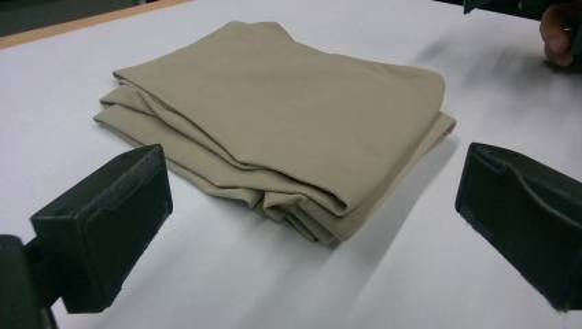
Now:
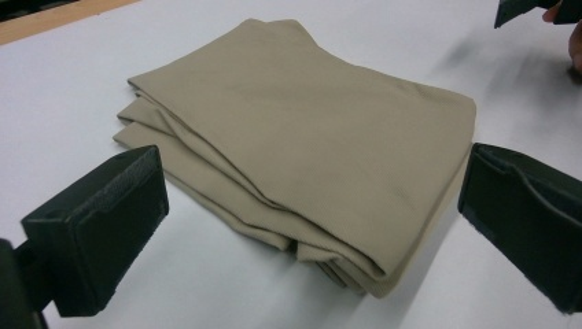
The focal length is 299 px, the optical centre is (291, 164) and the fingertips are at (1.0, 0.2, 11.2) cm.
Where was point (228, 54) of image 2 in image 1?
[211, 49]
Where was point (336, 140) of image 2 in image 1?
[308, 111]
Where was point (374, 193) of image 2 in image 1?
[340, 147]
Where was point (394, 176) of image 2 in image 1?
[362, 133]
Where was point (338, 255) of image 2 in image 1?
[301, 196]
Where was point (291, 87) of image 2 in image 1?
[268, 72]
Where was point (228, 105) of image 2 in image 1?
[208, 88]
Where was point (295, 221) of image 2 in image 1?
[264, 176]
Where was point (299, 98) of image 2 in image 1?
[275, 80]
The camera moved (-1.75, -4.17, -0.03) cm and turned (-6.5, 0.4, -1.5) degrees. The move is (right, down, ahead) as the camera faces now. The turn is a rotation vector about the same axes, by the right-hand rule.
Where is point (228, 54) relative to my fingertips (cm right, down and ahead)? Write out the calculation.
Match in image 1: (211, 49)
Lens distortion: small
With the camera's turn undone = (211, 49) rotated by (6.5, -0.4, 1.5) degrees = (208, 6)
Shift in y = 6 - 54 = -48 px
Pixels from centre = 6 - 164 = -158 px
Depth = (focal length × move down - pixels from centre × move ahead) / shift = (299 × (-4.17) - (-158) × (-0.03)) / (-48) = (-1246.83 - 4.74) / (-48) = -1251.57 / (-48) = 26.1 cm
Right of the camera = (x - centre x) × depth / focal length = (228 - 291) × 26.1 / 299 = -5.5 cm
Down from the camera = (y - centre y) × depth / focal length = (54 - 164) × 26.1 / 299 = -9.6 cm
Offset = (right, down, depth) - fingertips = (-5.5, -9.6, 26.1) - (1.0, 0.2, 11.2) = (-6.5, -9.8, 14.9) cm
Between the fingers? no
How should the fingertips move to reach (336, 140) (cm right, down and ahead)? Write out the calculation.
Match in image 1: (308, 111)
Lens distortion: small
With the camera's turn undone = (308, 111) rotated by (6.5, -0.4, 1.5) degrees = (308, 76)
Shift in y = 76 - 140 = -64 px
Pixels from centre = 76 - 164 = -88 px
Depth = (focal length × move down - pixels from centre × move ahead) / shift = (299 × (-4.17) - (-88) × (-0.03)) / (-64) = (-1246.83 - 2.64) / (-64) = -1249.47 / (-64) = 19.5 cm
Right of the camera = (x - centre x) × depth / focal length = (336 - 291) × 19.5 / 299 = 2.9 cm
Down from the camera = (y - centre y) × depth / focal length = (140 - 164) × 19.5 / 299 = -1.6 cm
Offset = (right, down, depth) - fingertips = (2.9, -1.6, 19.5) - (1.0, 0.2, 11.2) = (1.9, -1.8, 8.3) cm
Between the fingers? no
